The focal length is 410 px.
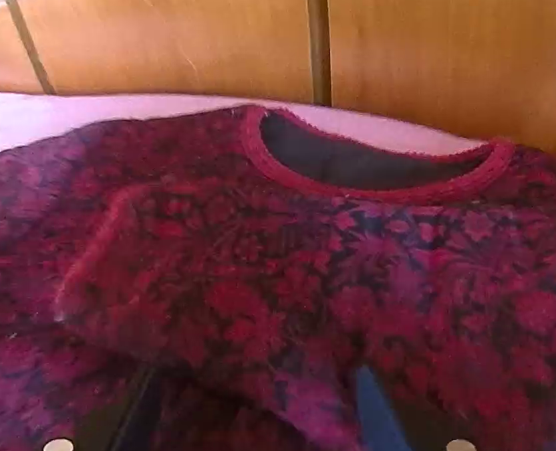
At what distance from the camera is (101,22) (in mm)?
357

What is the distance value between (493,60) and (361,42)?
4.18 inches

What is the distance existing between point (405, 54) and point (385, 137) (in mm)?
77

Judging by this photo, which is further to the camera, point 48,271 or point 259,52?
point 259,52

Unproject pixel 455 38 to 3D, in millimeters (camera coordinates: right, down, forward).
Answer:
(137, -147, 273)

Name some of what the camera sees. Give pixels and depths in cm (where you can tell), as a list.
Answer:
- pink sheet [3,118]
- glossy wooden headboard [190,12]: 32.5 cm

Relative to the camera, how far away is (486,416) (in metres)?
0.12

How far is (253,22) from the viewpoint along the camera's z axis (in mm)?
316

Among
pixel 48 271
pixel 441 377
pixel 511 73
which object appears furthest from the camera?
pixel 511 73

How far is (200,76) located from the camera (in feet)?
1.22

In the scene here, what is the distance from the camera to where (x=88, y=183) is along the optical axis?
22.9 cm

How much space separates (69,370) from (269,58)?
290 millimetres

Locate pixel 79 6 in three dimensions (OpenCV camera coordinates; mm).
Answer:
(-199, -235, 348)

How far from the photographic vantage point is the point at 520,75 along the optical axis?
272 millimetres

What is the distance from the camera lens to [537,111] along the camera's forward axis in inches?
11.29

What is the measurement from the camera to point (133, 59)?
14.84 inches

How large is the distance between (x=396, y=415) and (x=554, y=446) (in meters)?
0.08
